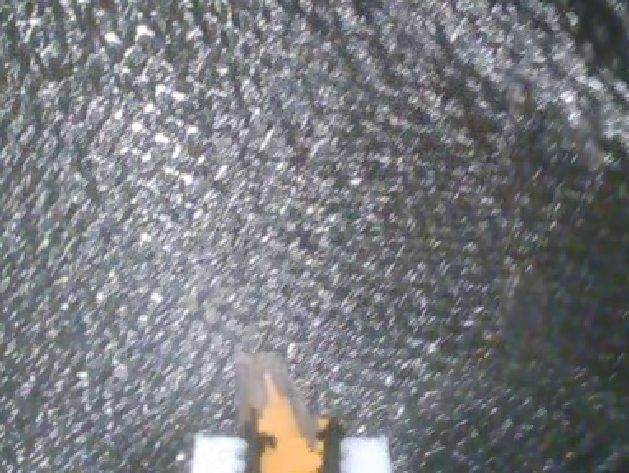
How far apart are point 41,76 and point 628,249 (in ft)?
0.752

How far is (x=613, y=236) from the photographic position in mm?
376

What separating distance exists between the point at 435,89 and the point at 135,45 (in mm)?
117

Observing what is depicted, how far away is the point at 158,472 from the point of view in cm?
22.6

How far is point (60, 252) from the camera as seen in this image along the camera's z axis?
1.188ft

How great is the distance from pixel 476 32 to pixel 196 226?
0.135 metres

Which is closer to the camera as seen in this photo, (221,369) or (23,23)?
(221,369)

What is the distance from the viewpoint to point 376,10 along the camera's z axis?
399mm

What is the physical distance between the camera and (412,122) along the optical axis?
15.17 inches

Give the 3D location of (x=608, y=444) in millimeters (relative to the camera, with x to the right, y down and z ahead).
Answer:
(102, 72, 351)

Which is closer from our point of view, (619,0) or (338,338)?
(338,338)

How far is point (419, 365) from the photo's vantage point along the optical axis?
14.05 inches

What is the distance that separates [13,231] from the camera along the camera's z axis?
0.363 m

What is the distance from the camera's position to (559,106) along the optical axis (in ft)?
1.281

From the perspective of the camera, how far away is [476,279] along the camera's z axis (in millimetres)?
368

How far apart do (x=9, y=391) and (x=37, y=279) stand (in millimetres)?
41

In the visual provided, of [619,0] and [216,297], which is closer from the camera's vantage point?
[216,297]

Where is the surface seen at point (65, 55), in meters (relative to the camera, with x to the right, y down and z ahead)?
(-0.096, -0.069, 0.385)

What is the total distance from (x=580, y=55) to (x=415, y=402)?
0.504 feet

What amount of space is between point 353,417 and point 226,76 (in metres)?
0.138

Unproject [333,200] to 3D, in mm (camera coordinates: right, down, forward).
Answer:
(7, -14, 374)
